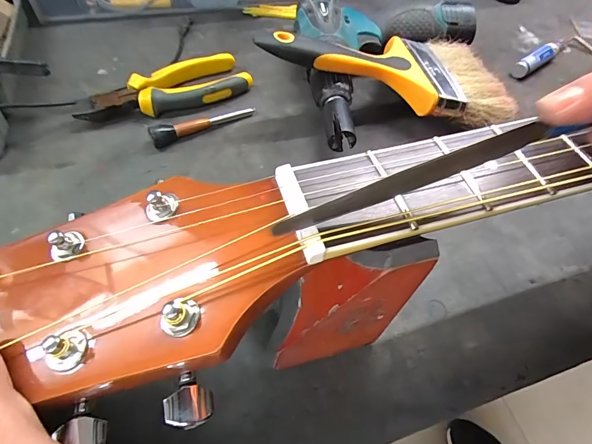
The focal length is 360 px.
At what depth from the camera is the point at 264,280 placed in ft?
0.426

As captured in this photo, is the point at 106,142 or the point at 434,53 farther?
the point at 434,53

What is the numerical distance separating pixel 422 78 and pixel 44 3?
0.400m

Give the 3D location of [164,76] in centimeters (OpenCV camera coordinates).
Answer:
(-12.1, -13.4, 32.9)

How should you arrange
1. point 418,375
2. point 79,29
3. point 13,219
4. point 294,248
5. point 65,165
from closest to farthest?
point 294,248 < point 418,375 < point 13,219 < point 65,165 < point 79,29

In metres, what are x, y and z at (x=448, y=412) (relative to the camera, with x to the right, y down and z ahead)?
(0.086, 0.108, 0.202)

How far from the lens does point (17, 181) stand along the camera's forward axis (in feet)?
0.874

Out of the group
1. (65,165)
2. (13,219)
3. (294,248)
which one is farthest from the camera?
(65,165)

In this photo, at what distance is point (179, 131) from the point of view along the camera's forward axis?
0.299m

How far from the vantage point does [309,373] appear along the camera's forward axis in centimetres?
20.6

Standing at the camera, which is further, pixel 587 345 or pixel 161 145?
pixel 161 145

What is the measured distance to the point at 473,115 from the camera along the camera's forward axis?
31.6 centimetres

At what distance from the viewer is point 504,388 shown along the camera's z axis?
0.694 feet

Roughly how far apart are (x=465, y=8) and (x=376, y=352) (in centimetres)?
37.5

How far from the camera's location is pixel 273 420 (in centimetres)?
19.2

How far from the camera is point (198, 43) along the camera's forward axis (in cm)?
39.8

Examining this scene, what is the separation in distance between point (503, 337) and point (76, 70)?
16.84 inches

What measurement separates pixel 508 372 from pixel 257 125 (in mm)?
266

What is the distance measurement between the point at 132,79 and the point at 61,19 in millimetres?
174

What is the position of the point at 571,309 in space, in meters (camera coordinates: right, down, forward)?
(0.186, 0.059, 0.242)

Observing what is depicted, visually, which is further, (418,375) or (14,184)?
(14,184)

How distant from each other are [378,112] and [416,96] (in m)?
0.050

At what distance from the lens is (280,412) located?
0.194 m
